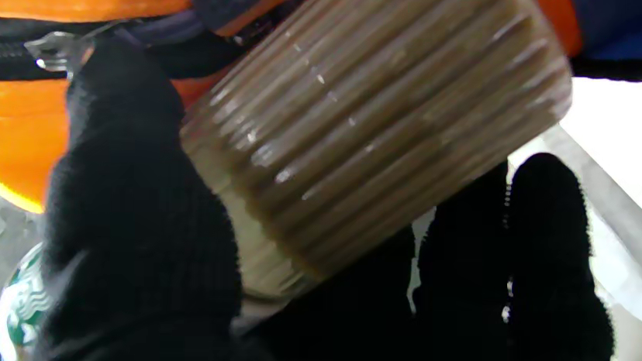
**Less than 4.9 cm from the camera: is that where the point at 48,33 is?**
Nope.

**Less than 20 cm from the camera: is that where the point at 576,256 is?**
Yep.

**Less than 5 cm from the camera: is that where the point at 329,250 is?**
Nope.

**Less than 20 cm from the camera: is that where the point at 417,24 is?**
Yep.

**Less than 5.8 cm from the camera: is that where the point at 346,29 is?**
Nope.

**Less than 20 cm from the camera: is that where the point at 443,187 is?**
Yep.

